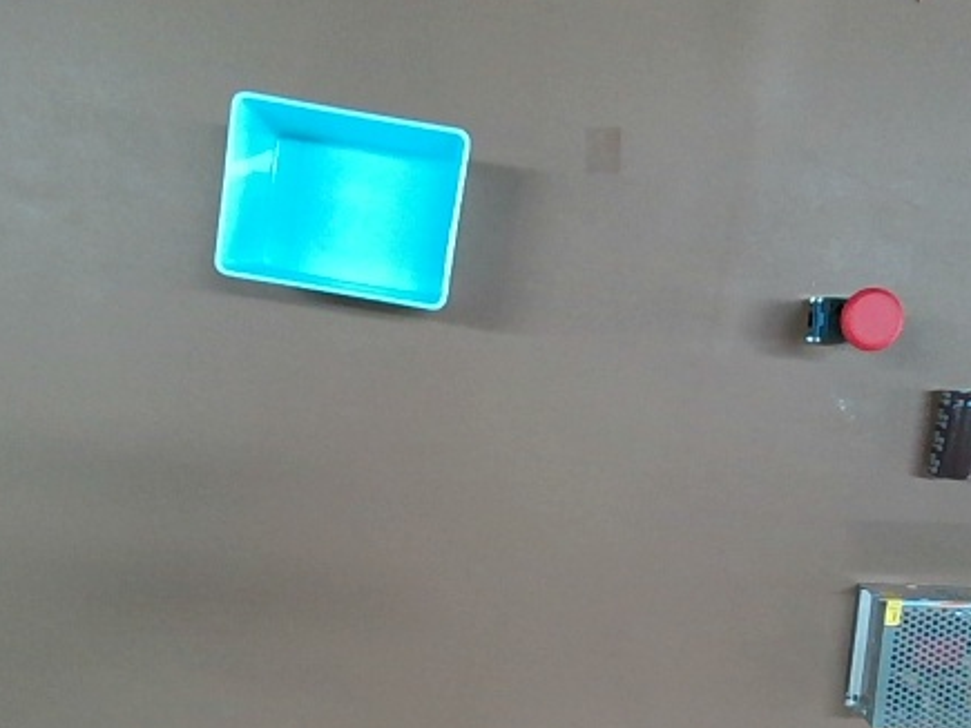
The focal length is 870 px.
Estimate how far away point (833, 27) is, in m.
0.565
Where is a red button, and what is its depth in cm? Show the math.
Position in the image: (871, 322)
Endpoints: (871, 289), (871, 351)
Size in the image = 351 - 289 = 62 px
Physical size ≈ 3.8 cm
Distance from the camera = focal length * physical size / size in the image = 870 * 3.8 / 62 = 53.3 cm
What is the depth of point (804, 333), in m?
0.601
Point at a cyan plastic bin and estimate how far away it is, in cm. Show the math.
Position in the image: (340, 195)
Endpoints: (223, 181), (456, 220)
Size in the image = sqrt((456 - 223)^2 + (220 - 181)^2) = 236 px
Physical size ≈ 15.2 cm
Distance from the camera = focal length * physical size / size in the image = 870 * 15.2 / 236 = 56.0 cm
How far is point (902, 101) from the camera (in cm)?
57.4
